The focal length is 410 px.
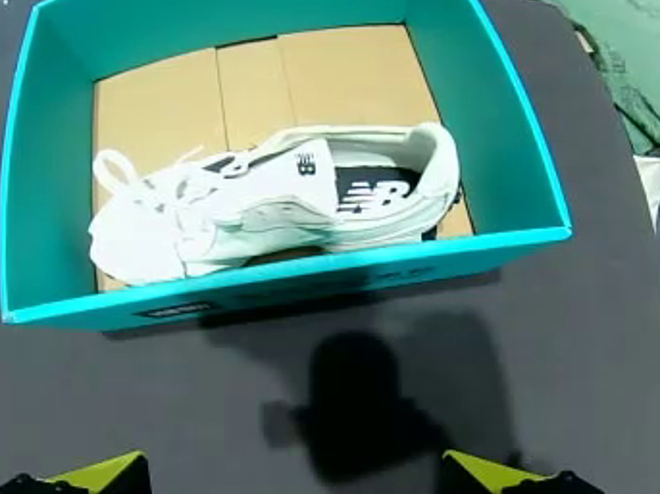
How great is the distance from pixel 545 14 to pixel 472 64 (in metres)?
0.318

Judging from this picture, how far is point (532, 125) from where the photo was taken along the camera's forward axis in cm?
24.3

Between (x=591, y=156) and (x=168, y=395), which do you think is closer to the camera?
(x=168, y=395)

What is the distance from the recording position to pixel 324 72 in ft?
1.295

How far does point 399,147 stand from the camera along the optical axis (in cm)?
29.3

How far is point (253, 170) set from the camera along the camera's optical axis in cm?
27.0

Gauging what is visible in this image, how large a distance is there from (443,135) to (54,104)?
1.062 feet

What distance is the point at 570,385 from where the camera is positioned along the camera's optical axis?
0.341 m

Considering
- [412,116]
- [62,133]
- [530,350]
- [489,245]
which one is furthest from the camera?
[412,116]

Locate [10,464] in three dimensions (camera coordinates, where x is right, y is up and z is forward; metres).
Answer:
(-0.340, -0.217, 0.287)

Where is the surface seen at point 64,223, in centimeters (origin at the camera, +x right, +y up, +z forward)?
(-22.1, 2.8, 29.2)

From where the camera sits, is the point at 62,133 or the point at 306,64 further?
the point at 306,64

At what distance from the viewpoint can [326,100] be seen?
387 millimetres

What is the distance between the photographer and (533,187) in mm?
254

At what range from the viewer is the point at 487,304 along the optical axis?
13.92 inches

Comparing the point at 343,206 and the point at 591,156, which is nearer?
the point at 343,206

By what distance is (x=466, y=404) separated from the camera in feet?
1.088

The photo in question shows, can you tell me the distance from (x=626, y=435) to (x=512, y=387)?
180 millimetres

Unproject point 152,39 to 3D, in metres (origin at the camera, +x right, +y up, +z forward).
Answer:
(-0.175, 0.224, 0.358)

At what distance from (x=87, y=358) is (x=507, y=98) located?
41.5 centimetres

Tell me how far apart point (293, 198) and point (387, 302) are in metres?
0.151

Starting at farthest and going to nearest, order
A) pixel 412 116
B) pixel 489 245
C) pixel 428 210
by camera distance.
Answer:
1. pixel 412 116
2. pixel 428 210
3. pixel 489 245

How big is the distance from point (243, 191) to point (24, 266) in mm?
164
